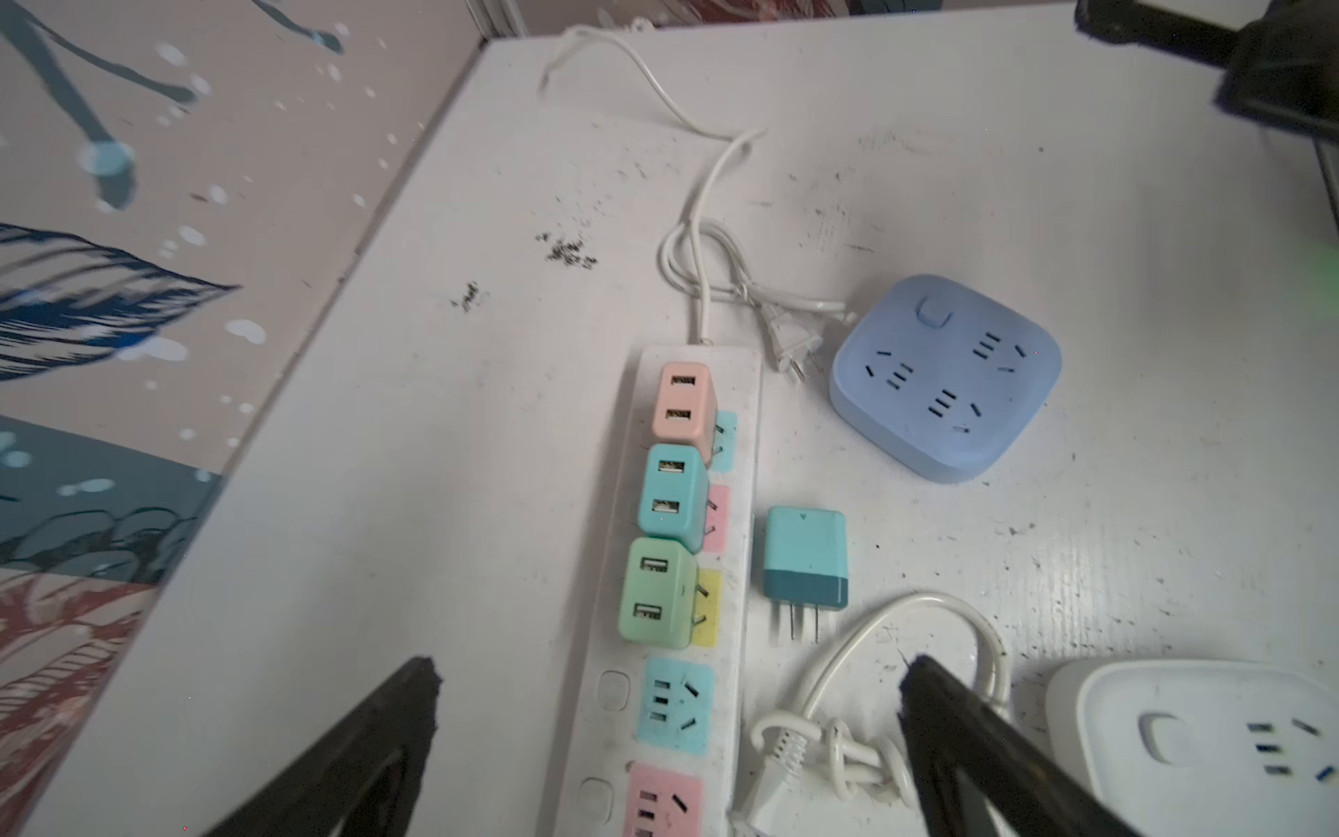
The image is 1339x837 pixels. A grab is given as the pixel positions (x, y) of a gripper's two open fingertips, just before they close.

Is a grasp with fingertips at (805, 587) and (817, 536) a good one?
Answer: No

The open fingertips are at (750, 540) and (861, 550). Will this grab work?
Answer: No

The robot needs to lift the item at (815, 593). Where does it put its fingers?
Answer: [[780, 487], [833, 644]]

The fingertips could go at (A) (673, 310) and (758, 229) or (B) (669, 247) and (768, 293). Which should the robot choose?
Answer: A

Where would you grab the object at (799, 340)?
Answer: [[652, 282], [754, 246]]

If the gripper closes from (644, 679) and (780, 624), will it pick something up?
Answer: No

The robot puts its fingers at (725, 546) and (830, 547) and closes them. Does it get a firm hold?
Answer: No

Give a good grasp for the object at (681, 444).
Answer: [[637, 499], [728, 510]]

